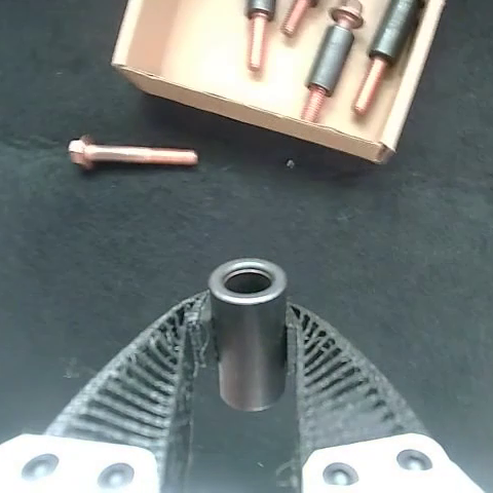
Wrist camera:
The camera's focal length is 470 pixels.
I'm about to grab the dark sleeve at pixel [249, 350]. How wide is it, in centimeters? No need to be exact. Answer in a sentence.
To fit around the dark sleeve at pixel [249, 350], the fingers should spread 2 cm.
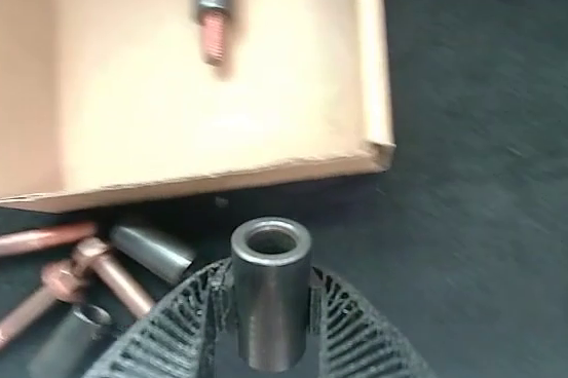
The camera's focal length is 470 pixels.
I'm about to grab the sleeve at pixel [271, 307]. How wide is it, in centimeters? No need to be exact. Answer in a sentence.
To fit around the sleeve at pixel [271, 307], the fingers should spread 2 cm.
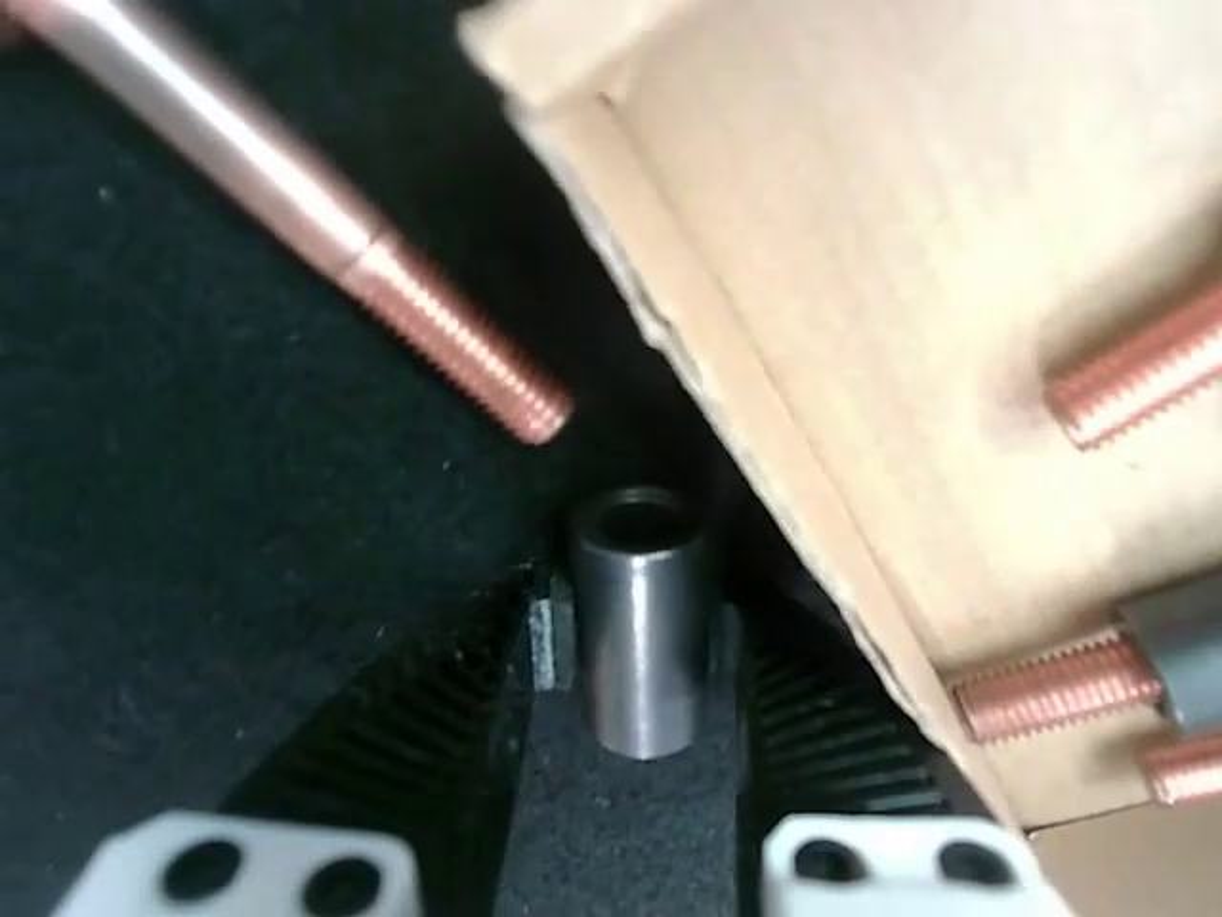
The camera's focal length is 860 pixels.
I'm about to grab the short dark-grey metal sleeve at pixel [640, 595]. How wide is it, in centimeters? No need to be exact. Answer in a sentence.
To fit around the short dark-grey metal sleeve at pixel [640, 595], the fingers should spread 2 cm.
